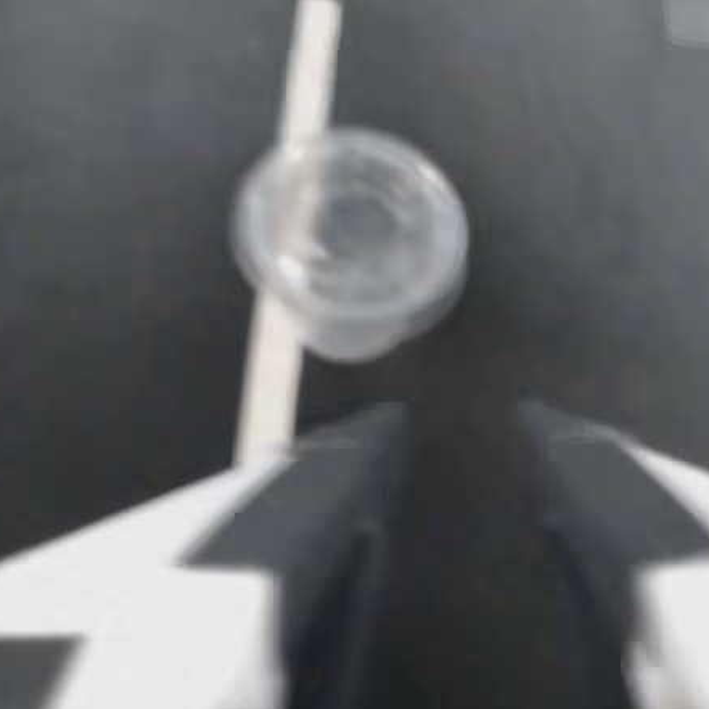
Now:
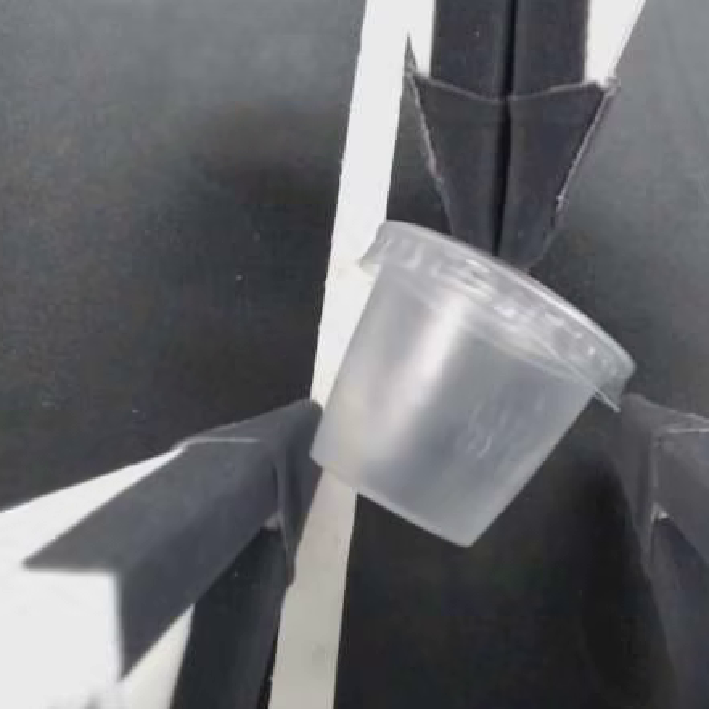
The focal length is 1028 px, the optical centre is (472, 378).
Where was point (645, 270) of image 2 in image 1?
[509, 199]
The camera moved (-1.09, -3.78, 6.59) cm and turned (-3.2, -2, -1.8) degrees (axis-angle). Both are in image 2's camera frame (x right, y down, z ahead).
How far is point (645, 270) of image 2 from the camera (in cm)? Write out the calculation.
In image 1: (509, 199)
Lens distortion: small
With the camera's turn undone = (509, 199) rotated by (3.2, 2, 1.8) degrees = (552, 141)
Shift in y = 141 - 270 = -129 px
Pixels from centre = 141 - 378 = -237 px
Depth = (focal length · move down - pixels from centre · move ahead) / shift = (1028 · (-3.78) - (-237) · 6.59) / (-129) = (-3885.84 - (-1561.83)) / (-129) = -2324.01 / (-129) = 18.0 cm
